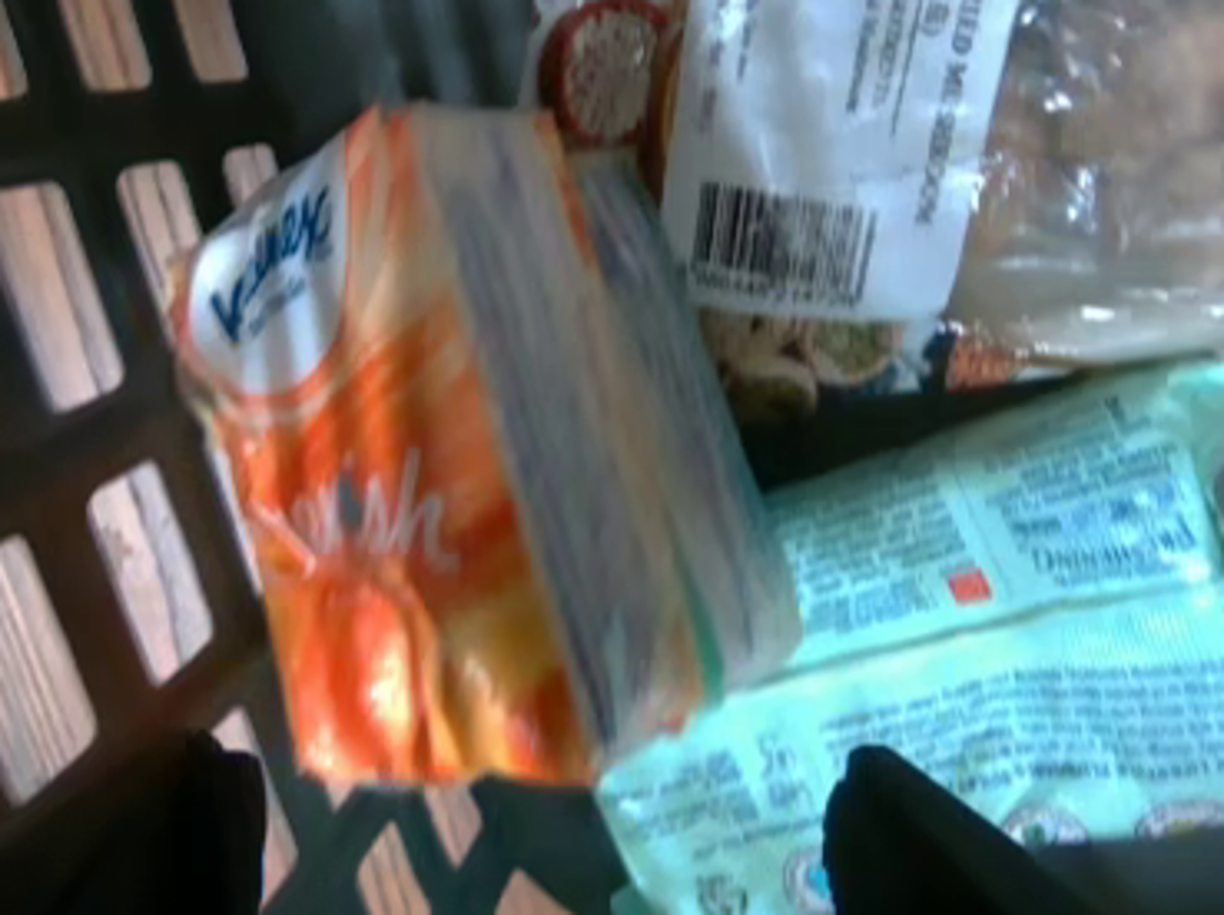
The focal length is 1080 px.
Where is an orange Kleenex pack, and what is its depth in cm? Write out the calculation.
Location: (525, 591)
Edges: (377, 109), (577, 780)
Size in pixels = √((577 - 377)² + (780 - 109)²) = 700 px
Physical size ≈ 7.7 cm
Distance from the camera = focal length × physical size / size in pixels = 1080 × 7.7 / 700 = 11.9 cm
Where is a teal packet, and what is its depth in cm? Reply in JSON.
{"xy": [1086, 691], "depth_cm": 15.4}
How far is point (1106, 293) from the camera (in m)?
0.14
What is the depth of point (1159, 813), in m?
0.16
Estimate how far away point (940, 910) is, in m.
0.07
